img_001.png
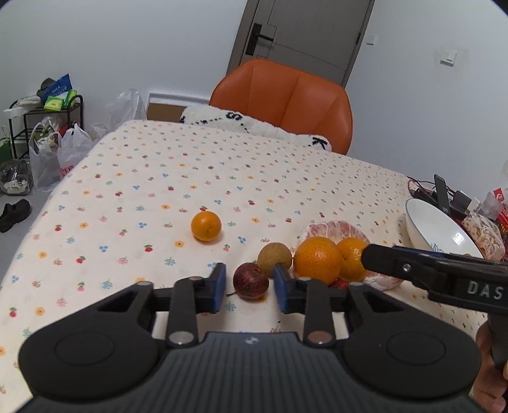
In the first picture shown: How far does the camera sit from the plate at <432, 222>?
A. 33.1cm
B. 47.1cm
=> A.
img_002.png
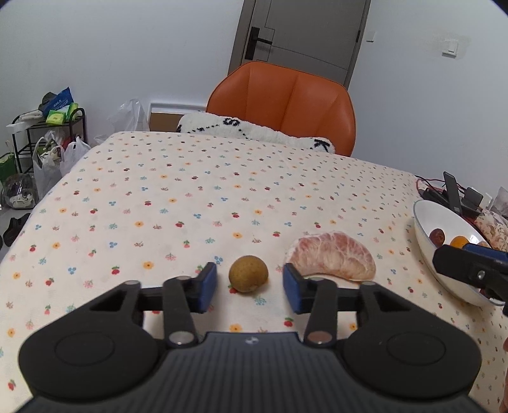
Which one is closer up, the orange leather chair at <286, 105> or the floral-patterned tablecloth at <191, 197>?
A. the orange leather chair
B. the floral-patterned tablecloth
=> B.
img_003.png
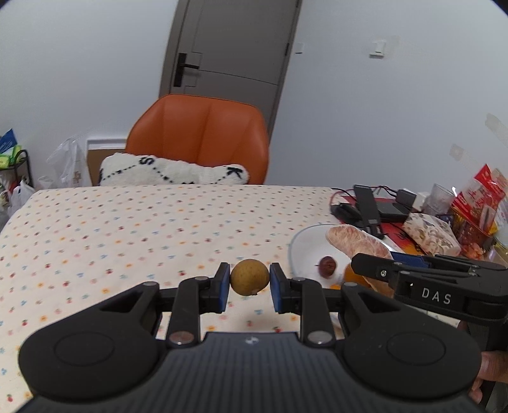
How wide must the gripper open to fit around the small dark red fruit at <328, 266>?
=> 2.7cm
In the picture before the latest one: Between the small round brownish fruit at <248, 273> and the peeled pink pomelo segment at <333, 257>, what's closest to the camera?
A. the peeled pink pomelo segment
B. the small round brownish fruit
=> B.
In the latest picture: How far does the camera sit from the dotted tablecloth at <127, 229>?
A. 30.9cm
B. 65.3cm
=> A.
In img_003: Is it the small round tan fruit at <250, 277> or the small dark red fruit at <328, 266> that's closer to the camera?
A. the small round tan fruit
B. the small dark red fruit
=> A.
